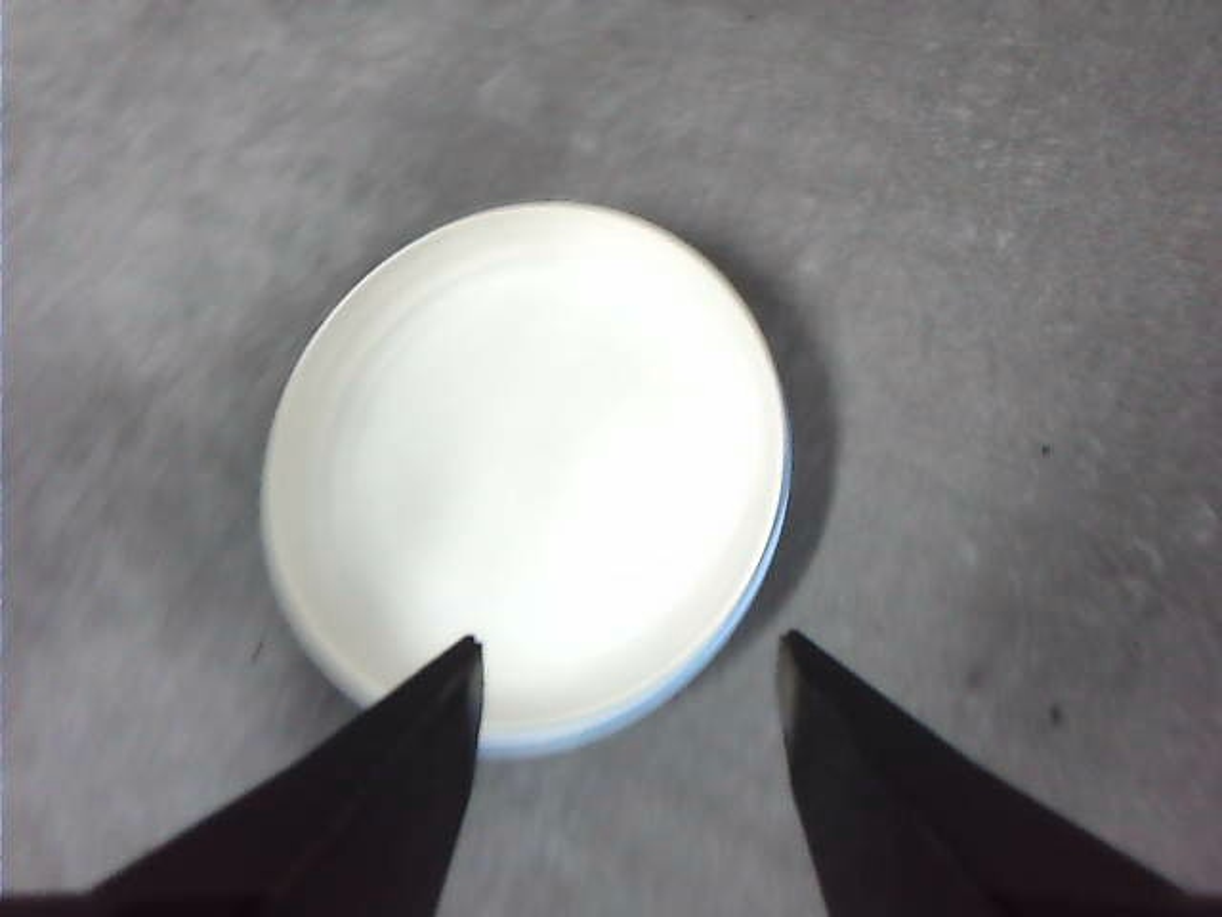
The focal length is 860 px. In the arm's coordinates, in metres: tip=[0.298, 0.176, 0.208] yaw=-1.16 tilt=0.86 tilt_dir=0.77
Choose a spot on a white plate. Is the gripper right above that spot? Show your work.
White plate: pixel (527, 447)
Where the gripper would land: (836, 763)
Error right in the image ≈ -0.107 m
Error up in the image ≈ 0.117 m
Image right, in the arm's axes = (cos(yaw), sin(yaw)) = (cos(-1.16), sin(-1.16)) = (0.399, -0.917)
Image up, in the arm's axes = (-sin(yaw), cos(yaw)) = (0.917, 0.399)
Move = error right × image right + error up × image up = -0.107 × (0.399, -0.917) + 0.117 × (0.917, 0.399) = (0.065, 0.145) m
Goal = tip + move = (0.298, 0.176) + (0.065, 0.145) = (0.363, 0.321) m
Length of the move = √(0.065² + 0.145²) = 0.159 m
Lined up (within 0.02 m)? 0.159 ≥ 0.02, so no
